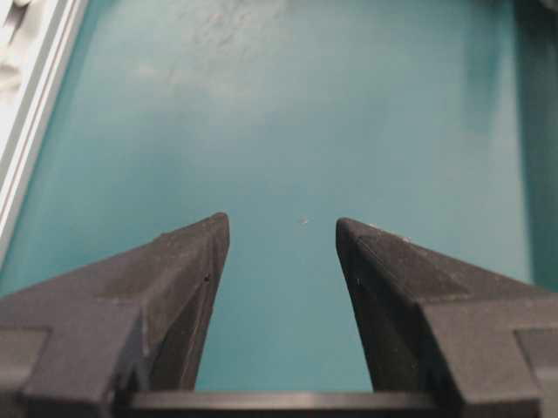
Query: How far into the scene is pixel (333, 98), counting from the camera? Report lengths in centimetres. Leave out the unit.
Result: 26.4
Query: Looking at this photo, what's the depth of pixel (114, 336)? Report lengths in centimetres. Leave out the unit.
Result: 6.9
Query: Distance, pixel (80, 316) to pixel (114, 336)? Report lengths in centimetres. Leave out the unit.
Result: 0.7
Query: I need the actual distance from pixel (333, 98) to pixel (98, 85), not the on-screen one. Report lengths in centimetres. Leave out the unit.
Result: 11.1
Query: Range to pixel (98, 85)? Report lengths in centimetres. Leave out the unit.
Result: 26.0
